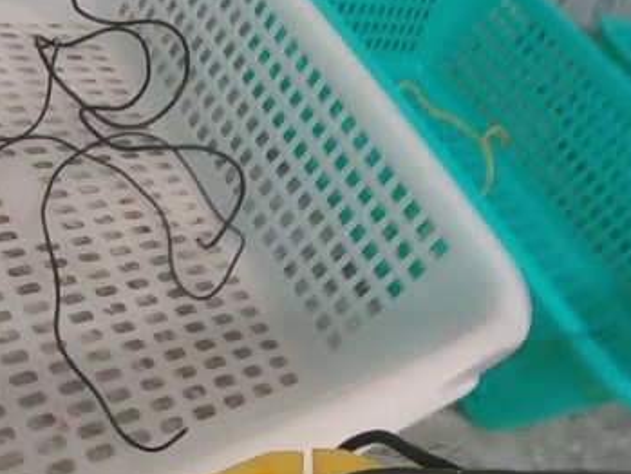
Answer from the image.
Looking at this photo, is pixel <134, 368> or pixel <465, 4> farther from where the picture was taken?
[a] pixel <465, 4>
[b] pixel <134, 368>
a
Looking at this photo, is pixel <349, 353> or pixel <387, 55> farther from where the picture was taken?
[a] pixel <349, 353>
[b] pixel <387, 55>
b
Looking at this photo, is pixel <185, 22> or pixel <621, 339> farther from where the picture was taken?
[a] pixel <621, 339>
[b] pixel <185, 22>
a
